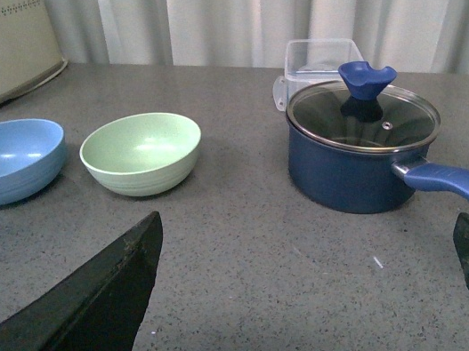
Which way should the green bowl at (141, 155) slide to get closer to the centre of the photo, right or left?
Answer:
right
Sliding the green bowl at (141, 155) straight sideways out of the frame, which way is the longer trip, right or left?
Answer:
right
Suppose two grippers wait at opposite side edges of the image. Which one, left or right, has the longer reach to the blue bowl at (26, 148)?
Answer:
right
